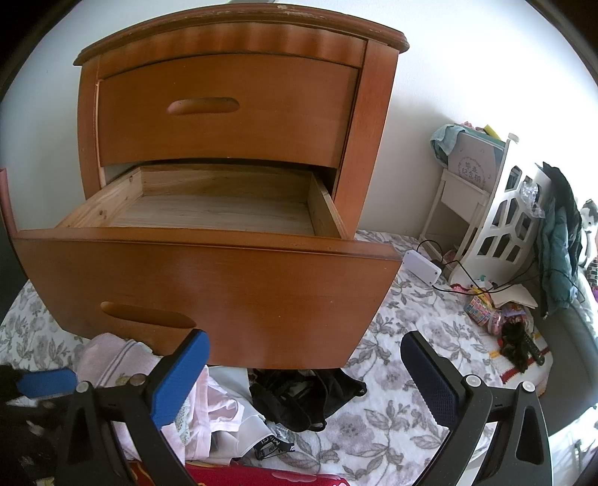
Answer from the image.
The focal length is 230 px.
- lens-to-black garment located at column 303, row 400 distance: 0.275m.
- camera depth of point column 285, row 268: 0.135m.
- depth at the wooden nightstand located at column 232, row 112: 0.230m.
